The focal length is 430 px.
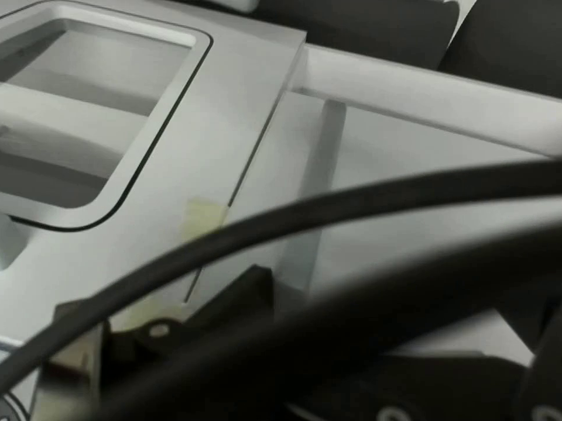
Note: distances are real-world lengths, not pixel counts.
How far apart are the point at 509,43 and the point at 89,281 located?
37.6 centimetres

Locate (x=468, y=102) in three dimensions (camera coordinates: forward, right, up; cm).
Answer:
(34.1, 15.0, 8.7)

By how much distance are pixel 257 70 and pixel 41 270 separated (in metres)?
0.188

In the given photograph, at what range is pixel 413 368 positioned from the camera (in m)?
0.086

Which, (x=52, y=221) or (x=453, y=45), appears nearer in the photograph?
(x=52, y=221)

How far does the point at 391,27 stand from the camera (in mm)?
364

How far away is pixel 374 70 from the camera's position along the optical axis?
13.43 inches

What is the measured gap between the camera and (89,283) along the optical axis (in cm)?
15.1

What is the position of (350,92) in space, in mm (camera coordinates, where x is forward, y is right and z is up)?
(357, 59, 99)

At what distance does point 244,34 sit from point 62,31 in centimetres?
14.3

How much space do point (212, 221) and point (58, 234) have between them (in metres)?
0.057

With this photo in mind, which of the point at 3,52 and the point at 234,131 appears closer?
the point at 234,131

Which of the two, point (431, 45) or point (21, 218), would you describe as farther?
point (431, 45)

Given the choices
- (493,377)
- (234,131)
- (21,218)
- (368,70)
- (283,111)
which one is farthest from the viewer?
(368,70)

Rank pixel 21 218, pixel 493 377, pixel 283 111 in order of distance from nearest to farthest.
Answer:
pixel 493 377, pixel 21 218, pixel 283 111

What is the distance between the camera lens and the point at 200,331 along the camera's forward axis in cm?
10.3

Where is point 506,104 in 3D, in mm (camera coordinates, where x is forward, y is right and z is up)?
(335, 179, 84)

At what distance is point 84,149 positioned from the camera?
263 mm

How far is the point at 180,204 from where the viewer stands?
185 mm

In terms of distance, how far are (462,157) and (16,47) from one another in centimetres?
31.2

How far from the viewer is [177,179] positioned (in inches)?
7.71

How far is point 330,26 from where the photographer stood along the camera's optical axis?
0.365 metres
